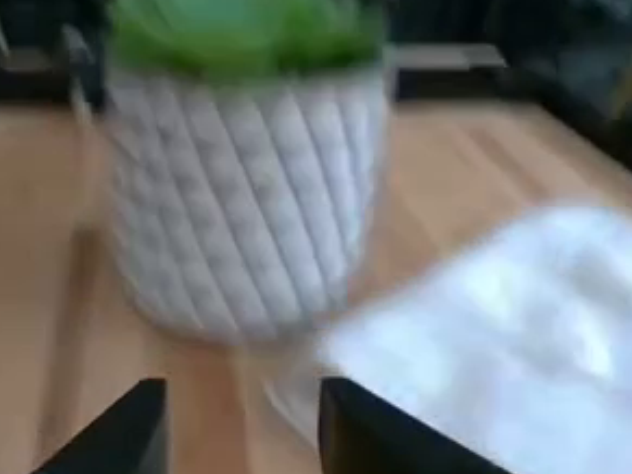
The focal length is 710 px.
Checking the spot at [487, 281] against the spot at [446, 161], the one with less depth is the spot at [487, 281].
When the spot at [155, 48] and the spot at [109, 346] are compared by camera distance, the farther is the spot at [109, 346].
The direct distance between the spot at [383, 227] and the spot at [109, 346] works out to 212 millimeters.
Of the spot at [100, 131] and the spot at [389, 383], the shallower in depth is the spot at [389, 383].
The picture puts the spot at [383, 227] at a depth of 478 millimeters.
